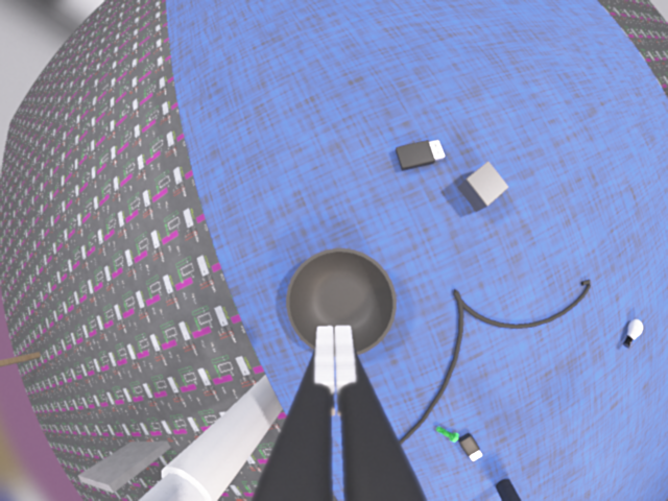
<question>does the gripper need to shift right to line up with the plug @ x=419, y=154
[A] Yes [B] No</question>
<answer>A</answer>
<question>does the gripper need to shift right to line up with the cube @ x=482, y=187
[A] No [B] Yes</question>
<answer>B</answer>
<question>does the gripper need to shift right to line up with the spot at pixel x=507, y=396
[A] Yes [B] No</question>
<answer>A</answer>
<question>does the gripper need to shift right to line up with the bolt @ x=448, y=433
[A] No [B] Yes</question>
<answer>B</answer>
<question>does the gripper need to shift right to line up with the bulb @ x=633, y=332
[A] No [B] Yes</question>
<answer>B</answer>
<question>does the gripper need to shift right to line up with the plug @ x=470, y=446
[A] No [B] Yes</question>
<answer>B</answer>
